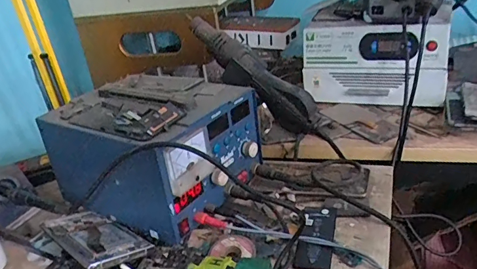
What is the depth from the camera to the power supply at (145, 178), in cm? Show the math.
Opposite edges: (47, 155), (261, 155)
True size across the view ≈ 28.8 cm
Size in the image = 261 − 47 = 214 px
Focal length ≈ 430 px
Depth = focal length × true size ÷ size in the image = 430 × 28.8 ÷ 214 = 57.9 cm
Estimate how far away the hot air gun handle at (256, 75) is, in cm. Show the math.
Opposite edges: (190, 26), (313, 120)
True size across the view ≈ 21.7 cm
Size in the image = √((313 − 190)² + (120 − 26)²) = 155 px
Depth = focal length × true size ÷ size in the image = 430 × 21.7 ÷ 155 = 60.2 cm
